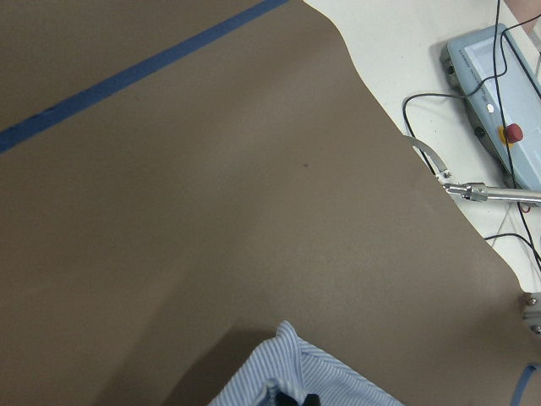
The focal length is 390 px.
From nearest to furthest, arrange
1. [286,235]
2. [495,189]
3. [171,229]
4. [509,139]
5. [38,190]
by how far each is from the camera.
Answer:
[38,190] < [171,229] < [286,235] < [495,189] < [509,139]

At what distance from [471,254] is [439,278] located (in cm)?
5.4

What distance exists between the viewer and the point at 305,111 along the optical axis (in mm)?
319

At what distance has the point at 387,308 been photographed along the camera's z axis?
0.30m

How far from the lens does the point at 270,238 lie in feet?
0.89

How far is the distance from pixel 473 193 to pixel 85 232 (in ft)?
1.60

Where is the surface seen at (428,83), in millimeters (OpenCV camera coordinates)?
(245, -189, 610)

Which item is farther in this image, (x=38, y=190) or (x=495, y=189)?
(x=495, y=189)

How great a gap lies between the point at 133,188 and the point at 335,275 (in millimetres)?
152

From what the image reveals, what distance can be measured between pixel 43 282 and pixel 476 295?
1.130 ft

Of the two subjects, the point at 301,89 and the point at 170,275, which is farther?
the point at 301,89

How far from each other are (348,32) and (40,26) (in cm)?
42.3

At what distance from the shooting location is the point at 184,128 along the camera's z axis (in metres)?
0.26

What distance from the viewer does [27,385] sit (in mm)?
182

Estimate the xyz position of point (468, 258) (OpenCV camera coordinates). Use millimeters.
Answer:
(185, 50, 367)

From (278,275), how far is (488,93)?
539mm

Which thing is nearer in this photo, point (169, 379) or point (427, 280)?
point (169, 379)

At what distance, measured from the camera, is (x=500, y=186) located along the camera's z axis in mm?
628

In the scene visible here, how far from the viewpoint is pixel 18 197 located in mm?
202

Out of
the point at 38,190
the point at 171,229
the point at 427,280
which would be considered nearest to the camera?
the point at 38,190

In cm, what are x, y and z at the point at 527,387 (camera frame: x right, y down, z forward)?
(23.5, 16.7, 35.7)

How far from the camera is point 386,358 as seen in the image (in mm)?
289

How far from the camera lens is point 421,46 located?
0.63 m
